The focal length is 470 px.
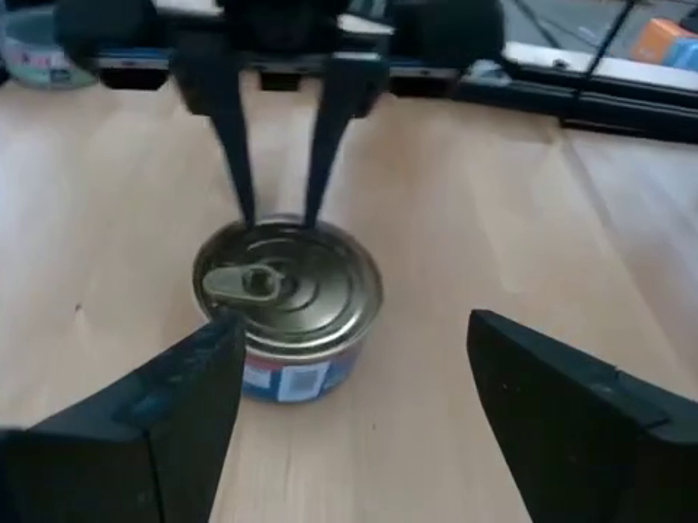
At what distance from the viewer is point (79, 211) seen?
0.875ft

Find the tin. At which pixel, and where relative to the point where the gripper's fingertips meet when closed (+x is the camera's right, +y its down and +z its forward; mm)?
[288,308], offset (-26, 1, 81)

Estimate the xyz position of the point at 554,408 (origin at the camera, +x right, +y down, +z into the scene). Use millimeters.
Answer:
(32, 23, 78)

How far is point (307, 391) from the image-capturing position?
0.659ft

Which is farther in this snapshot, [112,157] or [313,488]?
[112,157]

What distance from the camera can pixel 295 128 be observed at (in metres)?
0.383

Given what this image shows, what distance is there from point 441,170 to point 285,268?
0.214m

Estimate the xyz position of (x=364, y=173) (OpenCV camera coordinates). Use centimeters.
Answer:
(1.0, -6.5, 35.3)

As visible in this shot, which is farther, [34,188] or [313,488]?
[34,188]

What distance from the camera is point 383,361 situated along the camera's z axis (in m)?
0.237

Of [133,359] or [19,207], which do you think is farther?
[19,207]

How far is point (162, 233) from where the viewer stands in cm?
26.8

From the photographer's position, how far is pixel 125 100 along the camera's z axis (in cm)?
36.5

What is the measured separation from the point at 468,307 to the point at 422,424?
0.083 m

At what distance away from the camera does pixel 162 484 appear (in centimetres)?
6.3

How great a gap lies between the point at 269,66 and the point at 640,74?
0.512 meters

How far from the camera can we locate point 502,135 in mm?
440

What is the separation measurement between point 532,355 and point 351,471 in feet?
0.438
